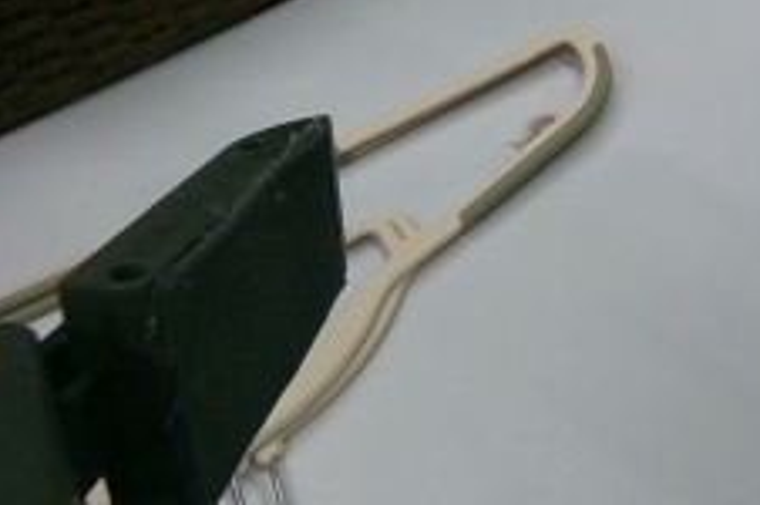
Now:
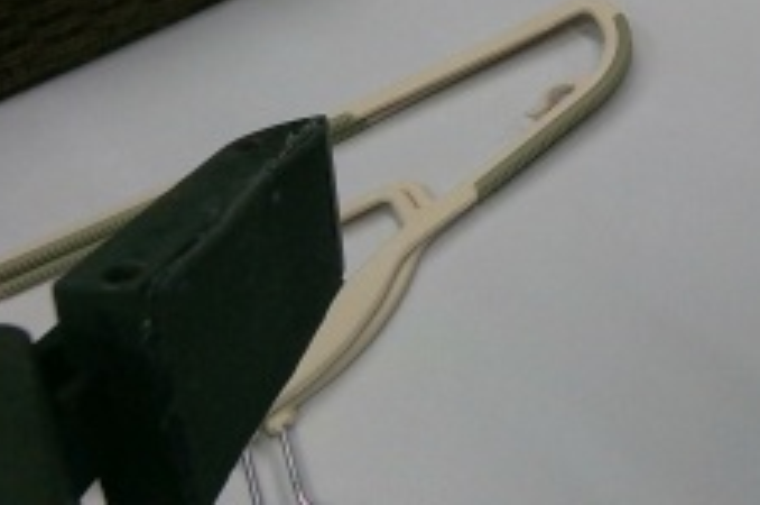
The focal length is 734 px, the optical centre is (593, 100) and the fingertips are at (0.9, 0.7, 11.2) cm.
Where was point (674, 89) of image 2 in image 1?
[654, 116]
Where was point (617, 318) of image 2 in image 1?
[601, 341]
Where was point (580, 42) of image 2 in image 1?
[560, 72]
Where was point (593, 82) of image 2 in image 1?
[574, 111]
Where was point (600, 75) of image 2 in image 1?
[580, 104]
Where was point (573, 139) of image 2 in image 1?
[555, 168]
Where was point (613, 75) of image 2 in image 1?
[593, 104]
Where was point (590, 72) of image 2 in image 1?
[571, 101]
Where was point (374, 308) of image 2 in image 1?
[361, 338]
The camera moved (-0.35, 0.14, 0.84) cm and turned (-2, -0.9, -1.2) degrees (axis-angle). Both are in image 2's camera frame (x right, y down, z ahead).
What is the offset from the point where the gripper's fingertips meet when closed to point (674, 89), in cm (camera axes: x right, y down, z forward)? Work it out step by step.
In image 1: (654, 116)
Lens distortion: small
Corrected for the turn = (654, 116) rotated by (2, 0.9, 1.2) degrees = (666, 92)
Parallax in x = 666 - 674 = -8 px, too small to triangulate
Estimated depth ≈ 32.9 cm
Right of the camera = (x - centre x) · depth / focal length = (674 - 593) · 32.9 / 734 = 3.6 cm
Down from the camera = (y - centre y) · depth / focal length = (89 - 100) · 32.9 / 734 = -0.5 cm
Offset = (right, down, depth) - fingertips = (3.6, -0.5, 32.9) - (0.9, 0.7, 11.2) = (2.7, -1.2, 21.7) cm
Between the fingers? no
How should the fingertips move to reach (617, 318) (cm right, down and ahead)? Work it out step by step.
In image 1: (601, 341)
Lens distortion: small
Corrected for the turn = (601, 341) rotated by (2, 0.9, 1.2) degrees = (608, 313)
Parallax in x = 608 - 617 = -9 px, too small to triangulate
Estimated depth ≈ 24.0 cm
Right of the camera = (x - centre x) · depth / focal length = (617 - 593) · 24.0 / 734 = 0.8 cm
Down from the camera = (y - centre y) · depth / focal length = (318 - 100) · 24.0 / 734 = 7.1 cm
Offset = (right, down, depth) - fingertips = (0.8, 7.1, 24.0) - (0.9, 0.7, 11.2) = (-0.1, 6.4, 12.8) cm
Between the fingers? no
